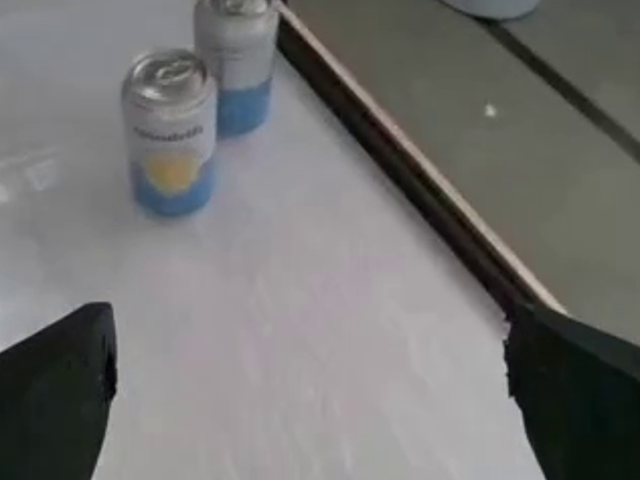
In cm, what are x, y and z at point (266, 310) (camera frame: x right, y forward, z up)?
(-4.1, 48.4, -5.2)

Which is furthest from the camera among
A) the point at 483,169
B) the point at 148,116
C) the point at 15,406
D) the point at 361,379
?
the point at 483,169

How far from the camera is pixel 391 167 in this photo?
0.579 meters

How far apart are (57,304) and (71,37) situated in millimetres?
313

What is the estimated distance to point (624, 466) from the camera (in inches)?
3.21

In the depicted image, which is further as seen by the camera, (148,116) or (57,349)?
(148,116)

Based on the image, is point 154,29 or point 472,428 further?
point 154,29

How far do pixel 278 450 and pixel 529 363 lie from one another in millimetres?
349

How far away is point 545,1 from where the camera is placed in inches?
94.53

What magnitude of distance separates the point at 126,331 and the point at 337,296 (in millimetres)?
157

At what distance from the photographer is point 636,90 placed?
7.064 ft

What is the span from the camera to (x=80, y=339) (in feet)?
0.282

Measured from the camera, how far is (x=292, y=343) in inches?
18.57

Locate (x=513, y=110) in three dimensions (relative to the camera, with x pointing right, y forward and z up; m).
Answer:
(0.573, 2.016, 0.390)

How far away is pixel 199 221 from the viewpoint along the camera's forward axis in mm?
521

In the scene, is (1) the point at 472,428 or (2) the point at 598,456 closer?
(2) the point at 598,456

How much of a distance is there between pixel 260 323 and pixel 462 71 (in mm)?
1799

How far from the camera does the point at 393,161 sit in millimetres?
579

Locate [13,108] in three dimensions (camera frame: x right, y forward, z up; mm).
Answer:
(-278, 565, 119)

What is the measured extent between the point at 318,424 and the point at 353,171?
9.07 inches

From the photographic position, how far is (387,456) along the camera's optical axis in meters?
0.436

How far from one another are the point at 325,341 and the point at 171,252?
0.445 ft

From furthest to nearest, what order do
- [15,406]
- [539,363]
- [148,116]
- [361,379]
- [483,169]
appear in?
[483,169], [361,379], [148,116], [539,363], [15,406]
